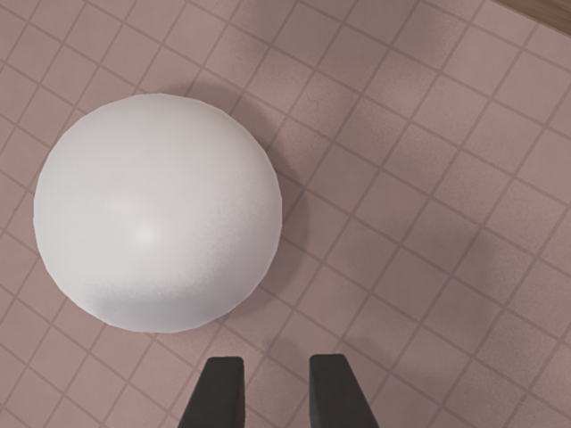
Distance of the ball located at (x=157, y=213) from the lens?
=> Around 92mm
Distance of the spot at (x=381, y=54) from the lens?
=> Around 150mm
Distance of the spot at (x=310, y=245) from the lens?
=> Around 151mm
Distance of the spot at (x=561, y=355) from the lens?
=> Around 135mm
Is the target, the ball located at (x=157, y=213), left or right of where the fingers are?
=> Left
For the gripper to line up with the ball located at (x=157, y=213), what vertical move in the end effector's frame is needed?
=> 46mm up
